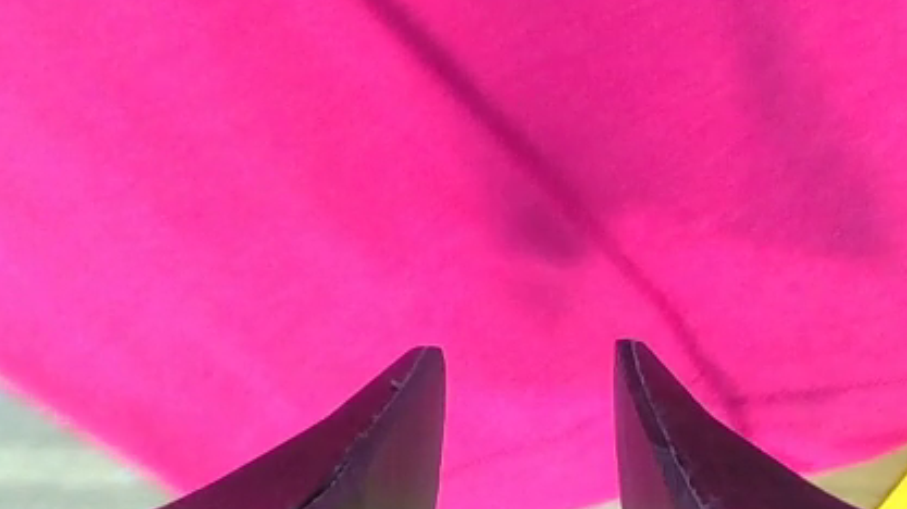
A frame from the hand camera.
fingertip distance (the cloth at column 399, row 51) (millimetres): 59
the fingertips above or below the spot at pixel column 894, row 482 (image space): above
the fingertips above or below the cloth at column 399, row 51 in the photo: below
